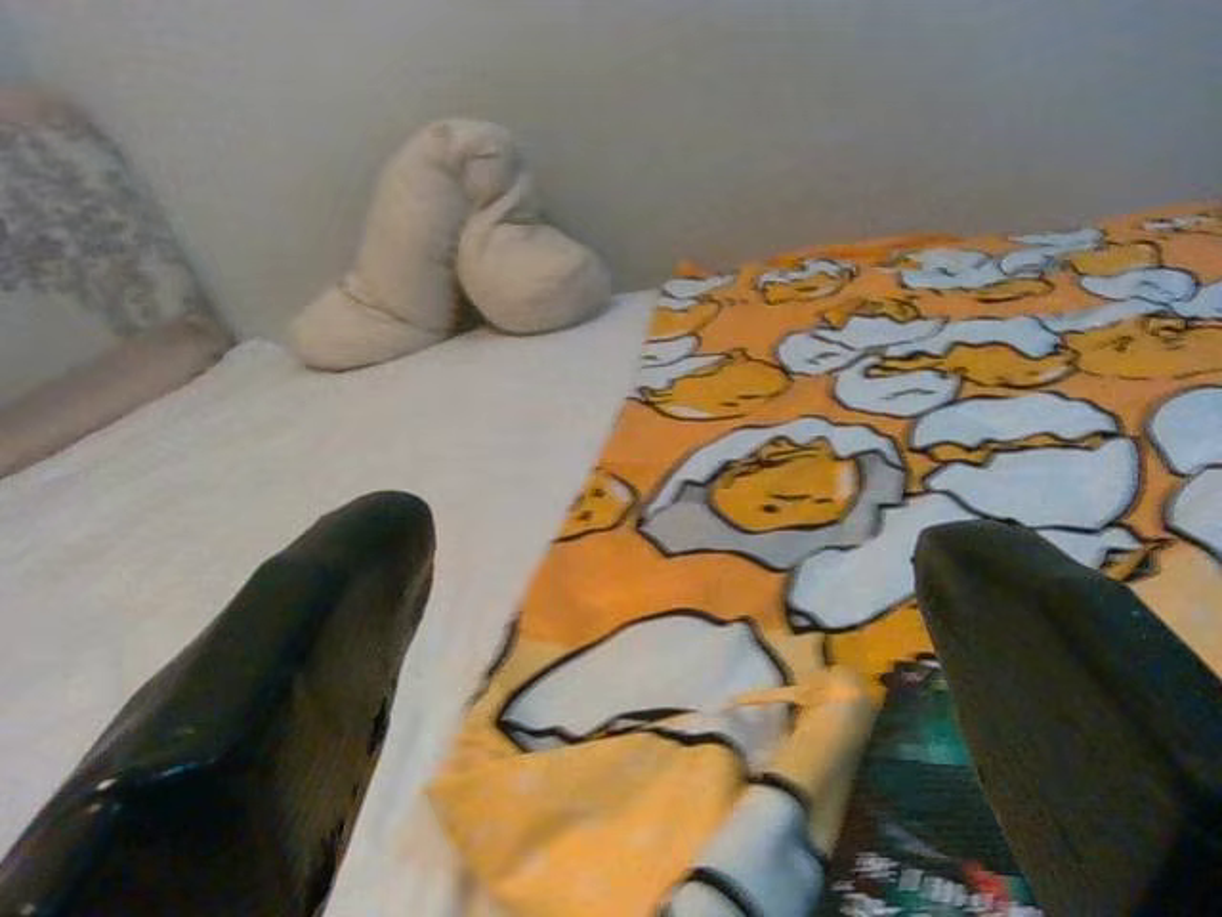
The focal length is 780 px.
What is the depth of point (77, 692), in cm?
50.4
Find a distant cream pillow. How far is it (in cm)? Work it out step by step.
Position in the image: (449, 237)
Opposite edges: (416, 132), (454, 331)
Size in pixels = sqrt((454 - 416)^2 + (331 - 132)^2) = 203 px
Real size ≈ 27.2 cm
Distance = focal length * real size / size in pixels = 780 * 27.2 / 203 = 104.5 cm
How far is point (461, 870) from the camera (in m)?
0.32
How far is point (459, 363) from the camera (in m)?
1.00
